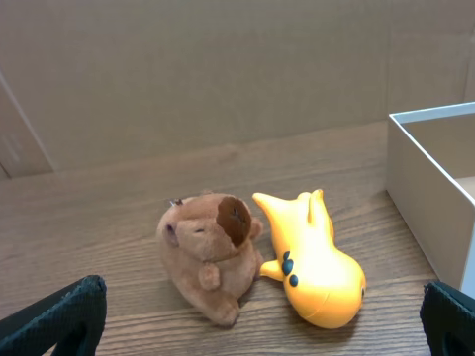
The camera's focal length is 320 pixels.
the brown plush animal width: 99 mm.
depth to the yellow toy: 239 mm.
